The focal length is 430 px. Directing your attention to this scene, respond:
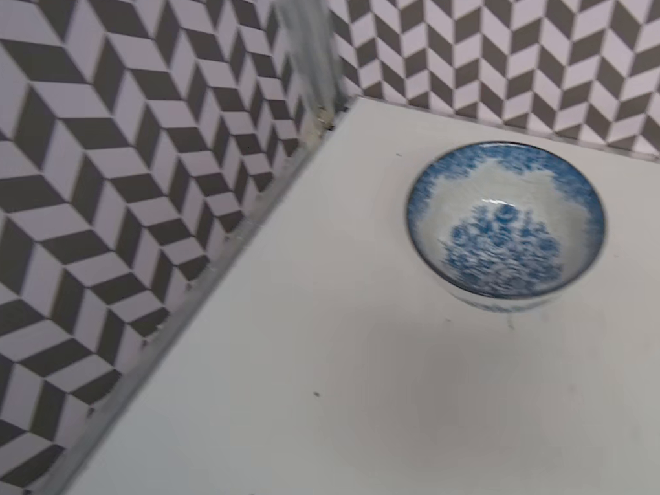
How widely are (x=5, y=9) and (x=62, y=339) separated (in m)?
0.18

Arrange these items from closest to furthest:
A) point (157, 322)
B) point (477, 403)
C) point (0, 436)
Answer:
point (477, 403) → point (0, 436) → point (157, 322)

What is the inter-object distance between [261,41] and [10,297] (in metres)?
0.25

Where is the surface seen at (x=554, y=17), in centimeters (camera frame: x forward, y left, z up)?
(31.6, -17.9, 17.3)

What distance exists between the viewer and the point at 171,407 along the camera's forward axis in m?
0.30

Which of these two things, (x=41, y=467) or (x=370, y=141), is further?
(x=370, y=141)

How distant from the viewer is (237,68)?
1.255 feet

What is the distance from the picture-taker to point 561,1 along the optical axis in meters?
0.31

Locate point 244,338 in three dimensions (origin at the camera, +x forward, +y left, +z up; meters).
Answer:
(0.314, 0.053, -0.058)

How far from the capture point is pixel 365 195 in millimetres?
374

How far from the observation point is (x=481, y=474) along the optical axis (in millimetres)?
221

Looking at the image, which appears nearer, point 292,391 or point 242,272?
point 292,391

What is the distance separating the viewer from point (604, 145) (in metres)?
0.36

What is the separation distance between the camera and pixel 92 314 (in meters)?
0.34

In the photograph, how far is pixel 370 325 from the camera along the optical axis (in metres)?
0.29

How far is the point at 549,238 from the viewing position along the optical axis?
303 millimetres

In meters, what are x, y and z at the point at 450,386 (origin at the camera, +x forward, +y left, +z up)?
(0.254, -0.073, -0.079)

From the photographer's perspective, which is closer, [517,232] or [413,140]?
[517,232]

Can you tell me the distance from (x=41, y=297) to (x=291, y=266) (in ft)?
0.47

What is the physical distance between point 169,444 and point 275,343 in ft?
0.25

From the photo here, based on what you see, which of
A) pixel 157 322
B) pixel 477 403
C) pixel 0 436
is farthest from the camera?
pixel 157 322

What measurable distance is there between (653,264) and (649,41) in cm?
16.5

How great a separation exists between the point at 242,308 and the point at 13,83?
167 mm
